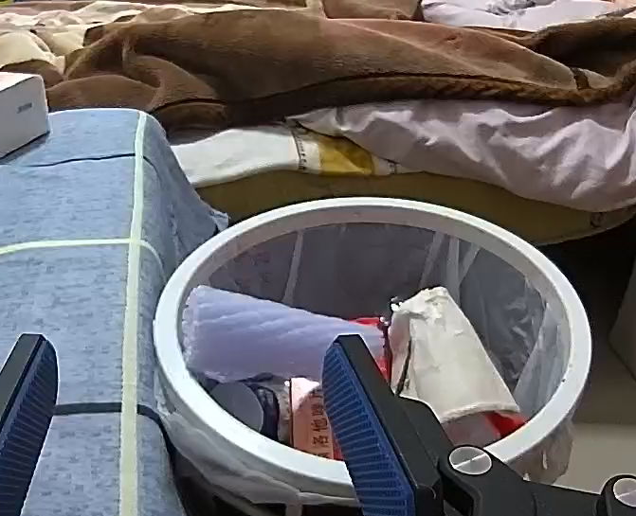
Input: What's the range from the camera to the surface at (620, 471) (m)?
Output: Roughly 0.782 m.
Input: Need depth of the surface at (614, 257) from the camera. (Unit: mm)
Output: 1165 mm from the camera.
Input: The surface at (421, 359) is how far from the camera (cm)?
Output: I'd say 29.4 cm.
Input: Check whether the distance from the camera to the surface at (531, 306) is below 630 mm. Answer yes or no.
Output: yes
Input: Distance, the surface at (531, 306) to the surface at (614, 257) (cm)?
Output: Best guess: 96.3 cm.
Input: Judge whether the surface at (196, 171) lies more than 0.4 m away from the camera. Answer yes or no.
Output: yes
